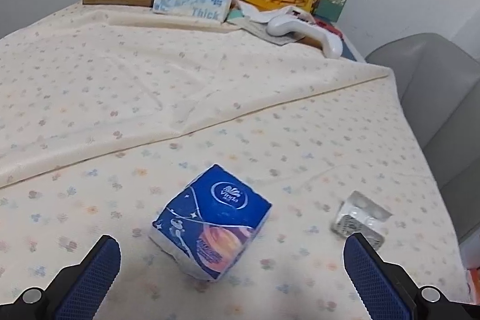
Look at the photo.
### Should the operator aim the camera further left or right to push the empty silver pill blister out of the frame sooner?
left

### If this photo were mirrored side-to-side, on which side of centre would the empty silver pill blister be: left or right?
left

